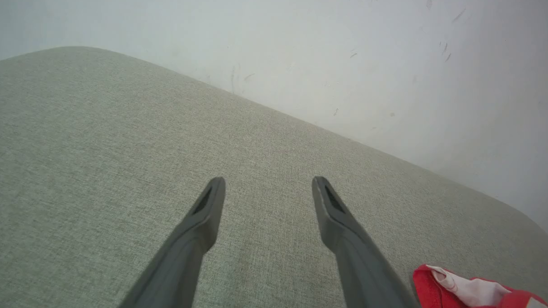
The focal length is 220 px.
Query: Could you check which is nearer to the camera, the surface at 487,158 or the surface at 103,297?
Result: The surface at 103,297 sits closer.
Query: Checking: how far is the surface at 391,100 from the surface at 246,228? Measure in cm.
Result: That's roughly 48.1 cm.
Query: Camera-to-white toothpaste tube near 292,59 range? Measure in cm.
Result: There isn't a white toothpaste tube in this view.
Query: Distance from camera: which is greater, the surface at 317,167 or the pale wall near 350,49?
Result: The pale wall near 350,49.
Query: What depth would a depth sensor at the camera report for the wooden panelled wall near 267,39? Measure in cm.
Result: This photo doesn't show any wooden panelled wall.
